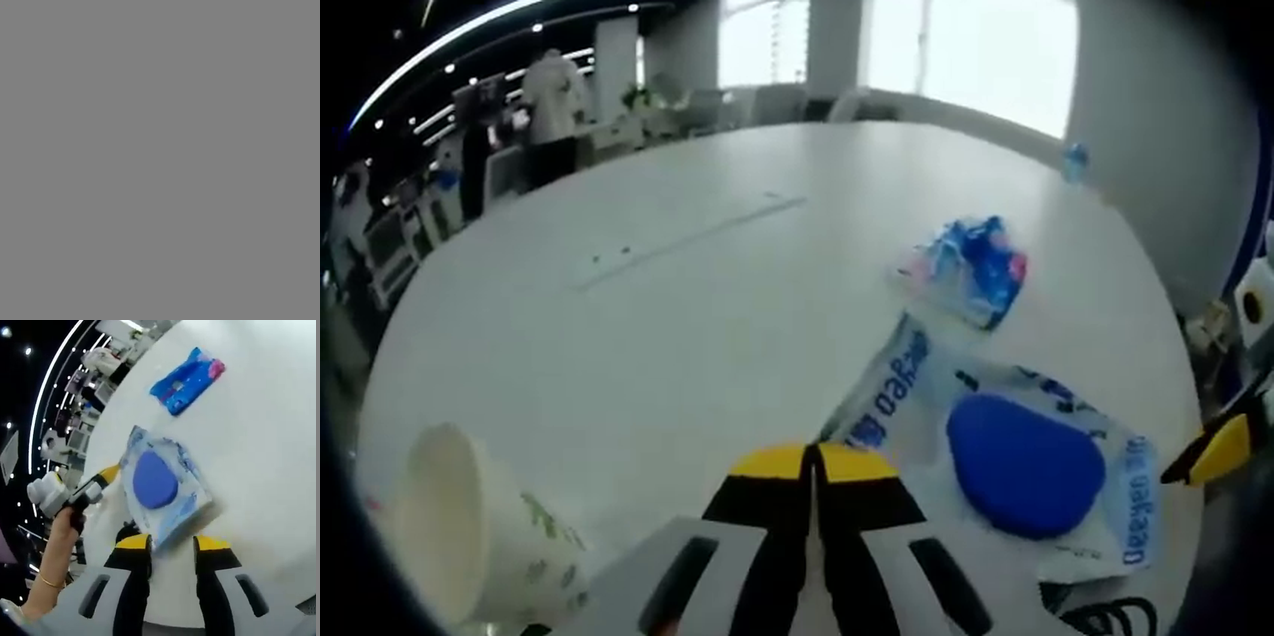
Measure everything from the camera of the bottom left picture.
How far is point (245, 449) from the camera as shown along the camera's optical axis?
0.382 feet

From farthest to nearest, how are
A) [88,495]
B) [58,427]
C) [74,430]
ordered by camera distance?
[58,427] > [74,430] > [88,495]

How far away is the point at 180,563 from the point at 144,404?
1.176 ft

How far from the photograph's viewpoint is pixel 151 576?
0.576 ft

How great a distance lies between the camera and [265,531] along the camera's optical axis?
3.36 inches

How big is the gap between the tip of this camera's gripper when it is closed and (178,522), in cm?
2.1

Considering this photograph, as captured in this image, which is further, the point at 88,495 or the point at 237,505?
the point at 88,495

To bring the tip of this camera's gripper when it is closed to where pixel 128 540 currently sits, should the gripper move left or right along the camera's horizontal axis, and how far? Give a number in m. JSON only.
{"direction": "left", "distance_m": 0.047}

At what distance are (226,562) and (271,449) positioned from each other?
0.344ft

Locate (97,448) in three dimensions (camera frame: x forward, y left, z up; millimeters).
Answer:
(651, 311, 146)

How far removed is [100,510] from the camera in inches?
15.81

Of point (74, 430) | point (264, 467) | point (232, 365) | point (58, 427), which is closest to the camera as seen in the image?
point (264, 467)

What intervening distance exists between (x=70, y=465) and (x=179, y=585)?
3.877m

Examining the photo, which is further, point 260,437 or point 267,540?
point 260,437

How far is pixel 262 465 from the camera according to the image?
0.101m

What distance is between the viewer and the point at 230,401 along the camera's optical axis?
0.138 metres

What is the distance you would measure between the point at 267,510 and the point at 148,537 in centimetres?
10.3

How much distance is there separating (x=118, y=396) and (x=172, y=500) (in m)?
0.715

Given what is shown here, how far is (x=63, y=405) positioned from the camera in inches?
139.28

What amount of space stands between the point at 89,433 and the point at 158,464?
10.193ft

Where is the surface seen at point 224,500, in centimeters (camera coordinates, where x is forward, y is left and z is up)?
(12.5, -6.5, -2.3)

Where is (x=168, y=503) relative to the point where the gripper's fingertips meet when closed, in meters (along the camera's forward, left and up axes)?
(0.044, 0.011, 0.022)

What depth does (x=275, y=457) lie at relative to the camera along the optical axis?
9.1 cm

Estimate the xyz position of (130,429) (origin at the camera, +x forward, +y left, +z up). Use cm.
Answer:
(35.3, 7.5, 12.9)

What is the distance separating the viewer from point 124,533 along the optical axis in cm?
23.3

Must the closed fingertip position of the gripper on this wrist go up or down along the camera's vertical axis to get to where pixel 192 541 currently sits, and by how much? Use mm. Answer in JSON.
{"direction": "down", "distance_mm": 19}
